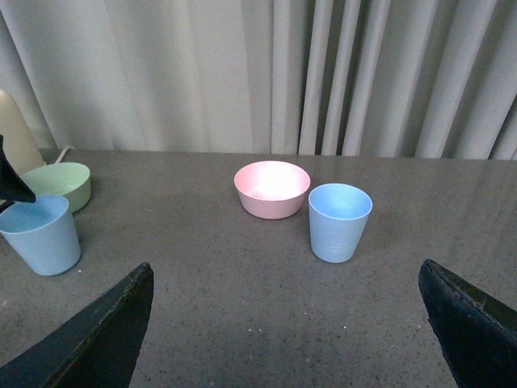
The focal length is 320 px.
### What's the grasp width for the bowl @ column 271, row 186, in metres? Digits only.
0.111

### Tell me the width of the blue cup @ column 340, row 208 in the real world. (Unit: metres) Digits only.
0.067

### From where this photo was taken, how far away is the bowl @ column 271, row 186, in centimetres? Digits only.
56.0

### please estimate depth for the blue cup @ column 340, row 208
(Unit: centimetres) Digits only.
43.5

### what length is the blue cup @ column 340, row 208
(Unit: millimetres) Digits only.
102

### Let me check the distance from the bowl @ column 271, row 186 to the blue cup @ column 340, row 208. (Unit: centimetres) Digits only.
15.6

